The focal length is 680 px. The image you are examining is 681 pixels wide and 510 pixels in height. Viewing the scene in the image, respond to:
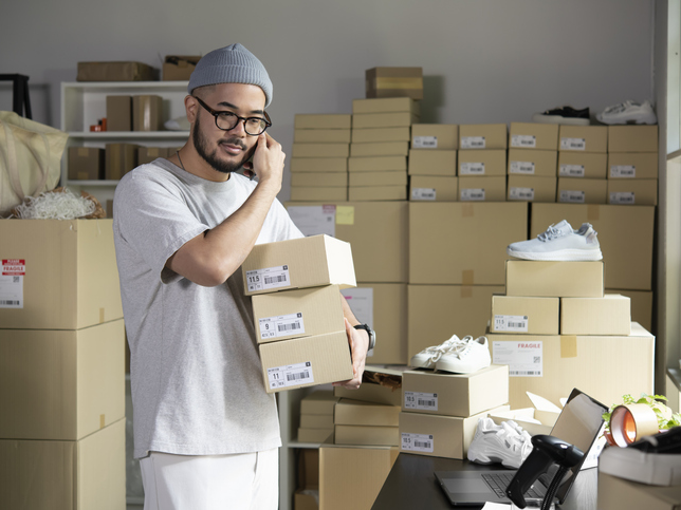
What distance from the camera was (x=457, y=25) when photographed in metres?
3.54

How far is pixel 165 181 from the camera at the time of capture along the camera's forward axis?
1.37m

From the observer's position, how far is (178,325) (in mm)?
1324

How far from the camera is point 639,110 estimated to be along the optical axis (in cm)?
299

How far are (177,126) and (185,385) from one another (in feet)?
8.16

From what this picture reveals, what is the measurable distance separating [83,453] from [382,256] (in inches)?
59.5

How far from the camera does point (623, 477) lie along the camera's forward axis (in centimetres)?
70

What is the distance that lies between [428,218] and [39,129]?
1.63 meters

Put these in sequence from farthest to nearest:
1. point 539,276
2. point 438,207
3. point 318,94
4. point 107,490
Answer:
point 318,94 > point 438,207 > point 107,490 > point 539,276

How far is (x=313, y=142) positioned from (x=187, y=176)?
6.05 feet

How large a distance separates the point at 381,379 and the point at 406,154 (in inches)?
47.0

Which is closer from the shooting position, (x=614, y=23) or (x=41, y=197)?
(x=41, y=197)

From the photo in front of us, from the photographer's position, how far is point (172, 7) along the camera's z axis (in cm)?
375

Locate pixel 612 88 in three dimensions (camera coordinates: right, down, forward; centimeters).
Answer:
(136, -84, 341)

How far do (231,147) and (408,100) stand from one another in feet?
6.22

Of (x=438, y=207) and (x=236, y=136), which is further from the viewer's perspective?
(x=438, y=207)

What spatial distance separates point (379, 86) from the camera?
10.8 ft

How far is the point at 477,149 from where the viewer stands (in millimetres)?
3111

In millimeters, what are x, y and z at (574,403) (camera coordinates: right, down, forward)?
(461, 293, 1339)

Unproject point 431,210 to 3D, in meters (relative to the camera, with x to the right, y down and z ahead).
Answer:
(0.41, -0.20, 3.03)

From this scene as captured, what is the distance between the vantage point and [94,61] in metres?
3.66

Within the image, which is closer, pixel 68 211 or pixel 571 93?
pixel 68 211

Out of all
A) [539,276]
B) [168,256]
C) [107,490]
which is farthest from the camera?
[107,490]
